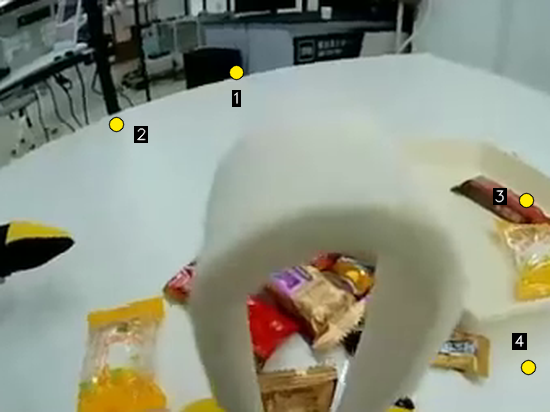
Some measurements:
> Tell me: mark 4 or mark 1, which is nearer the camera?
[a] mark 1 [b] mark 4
b
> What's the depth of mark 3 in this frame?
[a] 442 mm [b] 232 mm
b
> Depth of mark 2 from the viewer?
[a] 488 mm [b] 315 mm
a
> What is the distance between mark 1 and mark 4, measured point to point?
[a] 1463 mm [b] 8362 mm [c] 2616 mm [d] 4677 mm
c
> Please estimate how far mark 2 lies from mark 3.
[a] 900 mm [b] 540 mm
b
